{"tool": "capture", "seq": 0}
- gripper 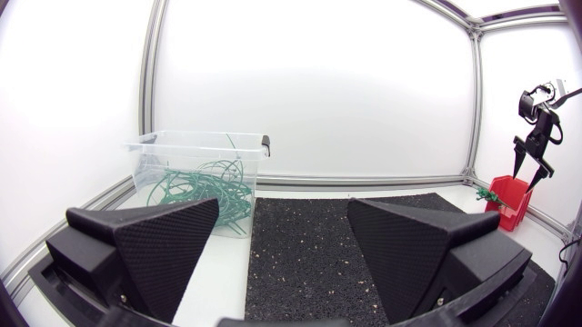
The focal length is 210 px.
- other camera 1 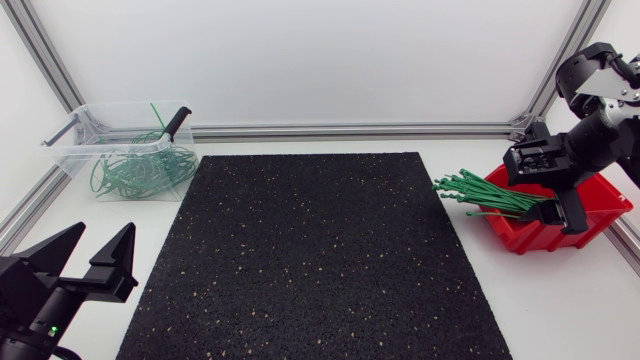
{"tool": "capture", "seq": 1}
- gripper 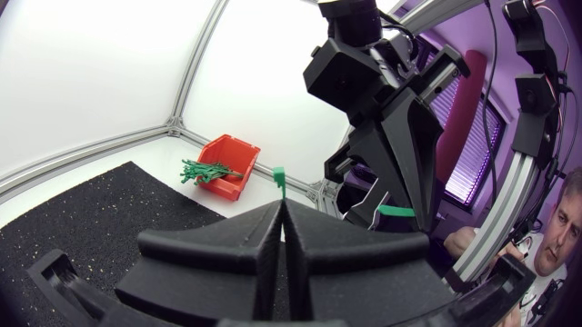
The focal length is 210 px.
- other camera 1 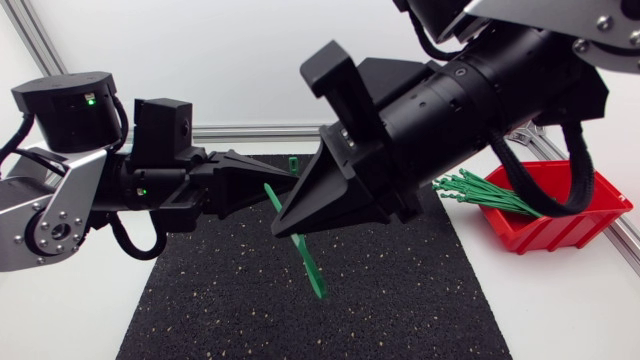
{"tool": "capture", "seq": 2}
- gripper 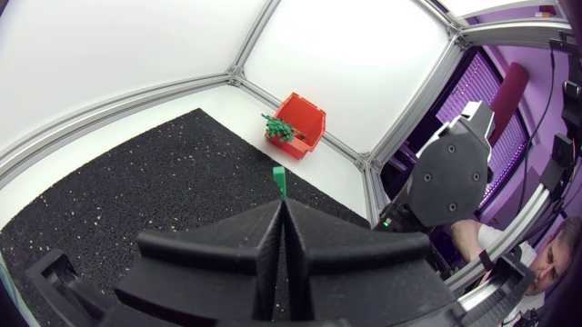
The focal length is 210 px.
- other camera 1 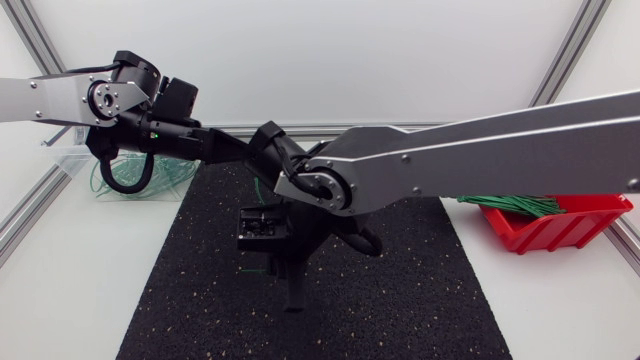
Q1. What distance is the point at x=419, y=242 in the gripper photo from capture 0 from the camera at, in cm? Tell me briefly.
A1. Looks like 5.4 cm.

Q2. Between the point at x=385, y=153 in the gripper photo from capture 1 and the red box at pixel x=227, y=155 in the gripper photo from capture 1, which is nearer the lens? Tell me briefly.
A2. It's the point at x=385, y=153 in the gripper photo from capture 1.

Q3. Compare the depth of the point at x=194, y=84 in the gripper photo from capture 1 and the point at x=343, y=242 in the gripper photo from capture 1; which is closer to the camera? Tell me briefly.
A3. The point at x=343, y=242 in the gripper photo from capture 1 is closest.

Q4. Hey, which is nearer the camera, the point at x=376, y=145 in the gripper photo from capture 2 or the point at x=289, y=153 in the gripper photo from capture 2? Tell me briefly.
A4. The point at x=289, y=153 in the gripper photo from capture 2, I think.

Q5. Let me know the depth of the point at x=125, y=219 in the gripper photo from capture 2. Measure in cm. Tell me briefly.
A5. The camera is 21.5 cm from the point at x=125, y=219 in the gripper photo from capture 2.

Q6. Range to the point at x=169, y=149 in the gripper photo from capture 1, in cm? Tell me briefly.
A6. I'd estimate 68.7 cm.

